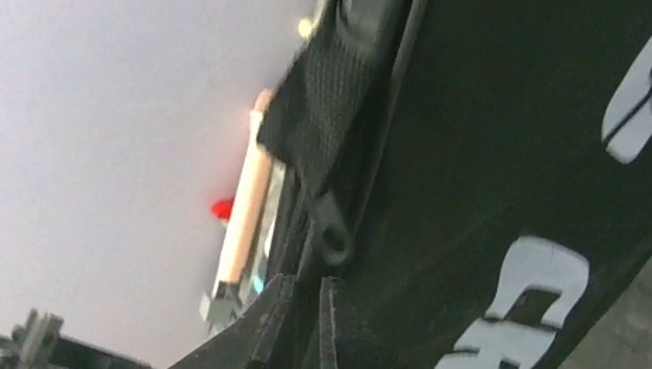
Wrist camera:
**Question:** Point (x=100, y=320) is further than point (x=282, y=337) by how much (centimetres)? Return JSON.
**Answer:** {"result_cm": 66.2}

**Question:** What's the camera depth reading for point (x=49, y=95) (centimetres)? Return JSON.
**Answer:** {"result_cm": 65.0}

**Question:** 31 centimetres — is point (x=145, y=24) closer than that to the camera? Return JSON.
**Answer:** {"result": false}

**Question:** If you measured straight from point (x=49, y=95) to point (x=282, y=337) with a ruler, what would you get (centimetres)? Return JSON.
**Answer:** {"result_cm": 62.3}

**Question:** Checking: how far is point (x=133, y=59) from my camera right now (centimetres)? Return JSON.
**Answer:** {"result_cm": 66.8}

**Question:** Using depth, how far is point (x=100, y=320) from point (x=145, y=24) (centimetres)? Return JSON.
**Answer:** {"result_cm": 37.2}

